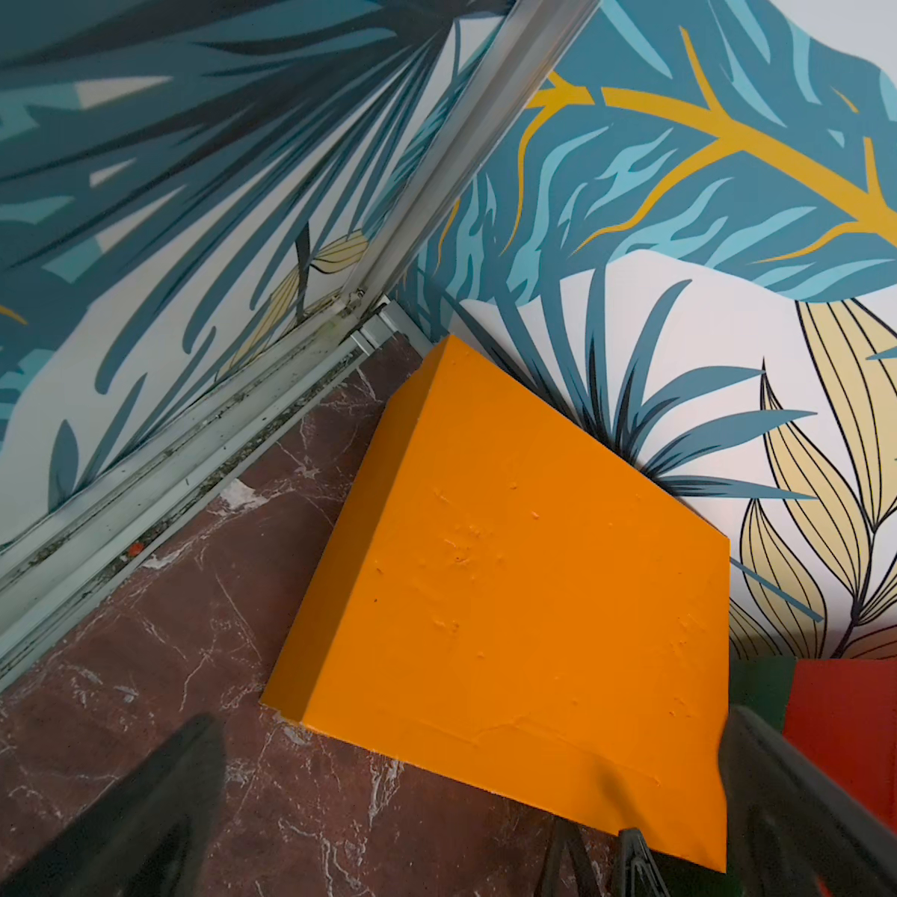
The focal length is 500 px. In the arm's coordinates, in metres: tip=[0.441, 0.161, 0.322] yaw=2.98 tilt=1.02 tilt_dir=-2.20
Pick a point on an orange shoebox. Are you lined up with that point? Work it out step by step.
Orange shoebox: at (507, 643)
Going straight down, the gripper lands at: (190, 690)
Error right in the image ≈ 0.157 m
Error up in the image ≈ 0.026 m
Image right, in the arm's axes = (cos(yaw), sin(yaw)) = (cos(2.98), sin(2.98)) = (-0.987, 0.161)
Image up, in the arm's axes = (-sin(yaw), cos(yaw)) = (-0.161, -0.987)
Move = error right × image right + error up × image up = 0.157 × (-0.987, 0.161) + 0.026 × (-0.161, -0.987) = (-0.159, 0.000) m
Target = tip + move = (0.441, 0.161) + (-0.159, 0.000) = (0.282, 0.161) m
Length of the move = √((-0.159)² + 0.000²) = 0.159 m
Lined up (within 0.02 m)? 0.159 ≥ 0.02, so no
